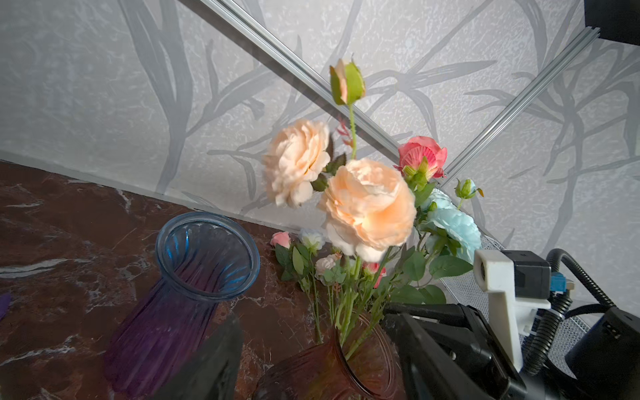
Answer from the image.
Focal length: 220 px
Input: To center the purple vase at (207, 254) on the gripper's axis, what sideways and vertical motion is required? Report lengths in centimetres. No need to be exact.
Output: left: 13, down: 9
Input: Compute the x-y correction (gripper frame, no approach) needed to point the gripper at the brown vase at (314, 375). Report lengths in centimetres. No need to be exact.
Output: left: 1, down: 23
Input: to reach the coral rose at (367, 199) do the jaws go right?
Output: Yes.
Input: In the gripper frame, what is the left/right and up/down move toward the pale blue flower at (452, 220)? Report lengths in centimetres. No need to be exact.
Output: right: 17, down: 7
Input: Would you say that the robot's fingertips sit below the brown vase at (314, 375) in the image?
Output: No.
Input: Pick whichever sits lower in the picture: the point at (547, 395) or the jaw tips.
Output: The point at (547, 395).
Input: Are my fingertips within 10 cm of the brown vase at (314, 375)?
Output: No.
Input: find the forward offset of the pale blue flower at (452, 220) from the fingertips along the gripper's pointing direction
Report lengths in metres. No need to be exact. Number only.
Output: 0.18
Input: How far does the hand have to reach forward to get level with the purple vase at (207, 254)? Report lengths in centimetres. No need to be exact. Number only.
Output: 15
